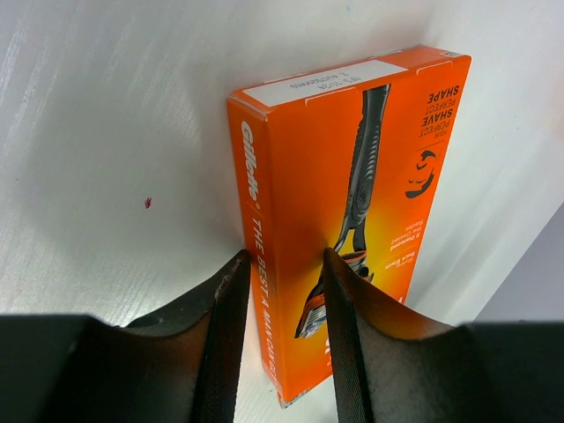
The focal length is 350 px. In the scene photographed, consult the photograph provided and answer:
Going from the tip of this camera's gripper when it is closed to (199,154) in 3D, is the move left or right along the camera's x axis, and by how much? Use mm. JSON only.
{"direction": "left", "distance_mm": 28}

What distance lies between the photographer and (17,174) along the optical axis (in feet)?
0.287

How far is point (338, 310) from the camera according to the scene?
0.324ft

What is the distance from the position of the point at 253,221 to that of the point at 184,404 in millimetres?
76

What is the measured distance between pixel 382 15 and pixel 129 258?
0.130 metres

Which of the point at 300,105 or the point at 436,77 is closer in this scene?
the point at 300,105

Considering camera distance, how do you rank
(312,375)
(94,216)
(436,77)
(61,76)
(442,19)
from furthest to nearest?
(312,375) > (442,19) > (436,77) > (94,216) > (61,76)

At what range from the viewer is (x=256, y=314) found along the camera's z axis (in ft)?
0.572

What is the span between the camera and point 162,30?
91 millimetres

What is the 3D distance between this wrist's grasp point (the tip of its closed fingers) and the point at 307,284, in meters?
0.016

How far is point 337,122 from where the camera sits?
0.114 m

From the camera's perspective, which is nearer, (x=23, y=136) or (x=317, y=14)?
(x=23, y=136)

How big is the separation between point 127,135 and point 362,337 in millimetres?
83

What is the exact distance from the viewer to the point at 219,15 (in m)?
0.097

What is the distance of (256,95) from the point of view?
0.106 metres

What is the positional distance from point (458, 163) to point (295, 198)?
0.161 m

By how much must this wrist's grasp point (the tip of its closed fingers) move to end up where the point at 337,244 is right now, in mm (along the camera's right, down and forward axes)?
(24, -5, 0)

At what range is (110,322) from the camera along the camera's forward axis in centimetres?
12.8

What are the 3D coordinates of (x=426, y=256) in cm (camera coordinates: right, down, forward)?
(11.3, 3.6, 28.0)

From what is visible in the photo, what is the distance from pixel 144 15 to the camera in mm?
87

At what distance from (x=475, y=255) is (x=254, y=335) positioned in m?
0.280

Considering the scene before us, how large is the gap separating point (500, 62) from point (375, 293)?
182 millimetres

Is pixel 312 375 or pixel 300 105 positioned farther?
pixel 312 375

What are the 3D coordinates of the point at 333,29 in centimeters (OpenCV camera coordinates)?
(1.6, -6.5, 12.2)

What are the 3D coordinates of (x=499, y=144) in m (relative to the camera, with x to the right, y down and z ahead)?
(0.159, -0.052, 0.256)

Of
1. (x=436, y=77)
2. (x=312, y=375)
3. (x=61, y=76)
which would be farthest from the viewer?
(x=312, y=375)

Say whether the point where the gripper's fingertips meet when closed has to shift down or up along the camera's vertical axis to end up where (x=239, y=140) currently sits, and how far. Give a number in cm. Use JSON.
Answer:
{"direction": "up", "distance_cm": 4.3}
